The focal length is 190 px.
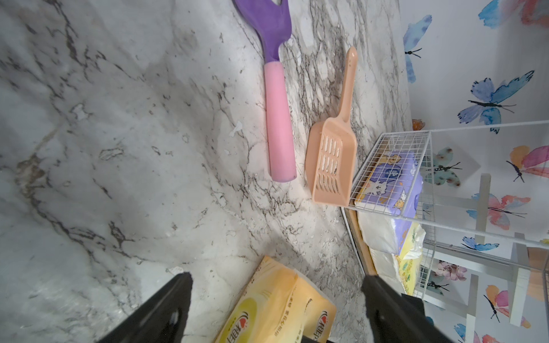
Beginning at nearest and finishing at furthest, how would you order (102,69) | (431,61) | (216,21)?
(102,69)
(216,21)
(431,61)

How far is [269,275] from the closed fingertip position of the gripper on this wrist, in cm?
8.1

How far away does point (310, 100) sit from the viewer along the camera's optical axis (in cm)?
23.1

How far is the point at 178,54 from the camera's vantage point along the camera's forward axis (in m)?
0.133

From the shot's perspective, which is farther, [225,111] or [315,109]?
[315,109]

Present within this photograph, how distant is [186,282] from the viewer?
92 mm

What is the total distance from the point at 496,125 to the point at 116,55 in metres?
0.720

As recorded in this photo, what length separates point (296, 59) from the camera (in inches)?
8.24

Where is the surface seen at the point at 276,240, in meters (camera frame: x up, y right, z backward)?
(-0.067, 0.000, -0.210)

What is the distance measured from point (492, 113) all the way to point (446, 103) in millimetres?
93

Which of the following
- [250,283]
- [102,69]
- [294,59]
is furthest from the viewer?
[294,59]

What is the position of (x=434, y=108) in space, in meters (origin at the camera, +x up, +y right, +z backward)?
(0.169, 0.427, -0.522)

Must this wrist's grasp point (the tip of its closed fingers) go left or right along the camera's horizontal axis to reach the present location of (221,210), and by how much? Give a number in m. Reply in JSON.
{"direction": "left", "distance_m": 0.047}

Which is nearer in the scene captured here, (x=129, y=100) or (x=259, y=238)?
(x=129, y=100)

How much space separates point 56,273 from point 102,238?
0.88 inches

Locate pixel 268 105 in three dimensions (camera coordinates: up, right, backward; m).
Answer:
(0.059, -0.008, -0.176)

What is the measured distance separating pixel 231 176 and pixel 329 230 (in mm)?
178

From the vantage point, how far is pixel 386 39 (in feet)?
1.209

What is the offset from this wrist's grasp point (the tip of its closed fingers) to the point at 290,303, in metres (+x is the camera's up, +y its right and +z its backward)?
(-0.048, 0.011, -0.062)

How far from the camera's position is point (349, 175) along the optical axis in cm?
27.0

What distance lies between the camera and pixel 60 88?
98 millimetres

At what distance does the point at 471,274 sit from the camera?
57.9cm

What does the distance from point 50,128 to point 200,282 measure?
0.129m

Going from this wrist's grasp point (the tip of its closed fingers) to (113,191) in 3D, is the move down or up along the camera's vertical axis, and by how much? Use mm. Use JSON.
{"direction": "up", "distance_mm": 41}

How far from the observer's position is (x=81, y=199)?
0.106 m

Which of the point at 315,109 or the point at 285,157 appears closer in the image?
the point at 285,157

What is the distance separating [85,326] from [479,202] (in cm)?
67.0
